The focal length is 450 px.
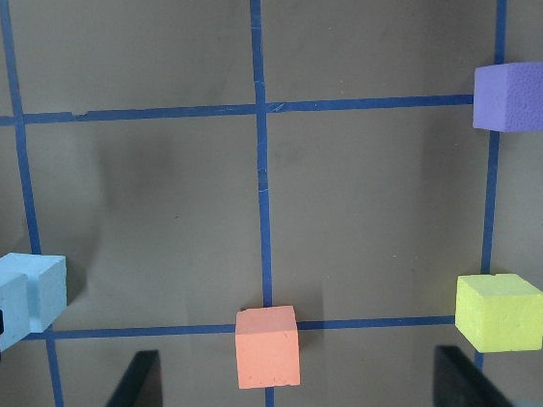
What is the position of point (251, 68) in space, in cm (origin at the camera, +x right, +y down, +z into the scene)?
(-2.0, -13.3, 44.2)

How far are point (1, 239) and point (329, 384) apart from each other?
396 mm

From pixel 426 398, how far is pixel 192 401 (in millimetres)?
271

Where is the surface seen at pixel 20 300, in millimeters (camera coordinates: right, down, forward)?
(-230, 89, 407)

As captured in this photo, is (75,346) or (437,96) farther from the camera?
(75,346)

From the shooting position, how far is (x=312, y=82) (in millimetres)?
446

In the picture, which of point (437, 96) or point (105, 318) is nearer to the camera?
point (437, 96)

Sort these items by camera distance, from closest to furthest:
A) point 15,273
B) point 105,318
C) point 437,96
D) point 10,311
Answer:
point 10,311, point 15,273, point 437,96, point 105,318

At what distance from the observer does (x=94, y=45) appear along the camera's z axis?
17.09 inches

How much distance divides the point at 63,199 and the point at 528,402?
57.2 cm

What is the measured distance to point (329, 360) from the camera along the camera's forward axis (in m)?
0.512

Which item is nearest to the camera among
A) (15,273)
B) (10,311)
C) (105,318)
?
(10,311)

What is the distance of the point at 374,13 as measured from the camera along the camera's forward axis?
433 millimetres

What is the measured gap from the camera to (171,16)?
1.411 feet

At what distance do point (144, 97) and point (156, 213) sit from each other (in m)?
0.120

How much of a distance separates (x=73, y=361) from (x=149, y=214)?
0.196m

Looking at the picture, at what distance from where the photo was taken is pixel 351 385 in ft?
1.704

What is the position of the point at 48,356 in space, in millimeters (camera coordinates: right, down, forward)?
(-253, 173, 505)

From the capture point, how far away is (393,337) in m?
0.507

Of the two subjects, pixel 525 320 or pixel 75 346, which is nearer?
pixel 525 320

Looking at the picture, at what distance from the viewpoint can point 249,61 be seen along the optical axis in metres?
0.440

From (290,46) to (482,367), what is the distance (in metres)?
0.414

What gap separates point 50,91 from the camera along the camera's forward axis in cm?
44.2
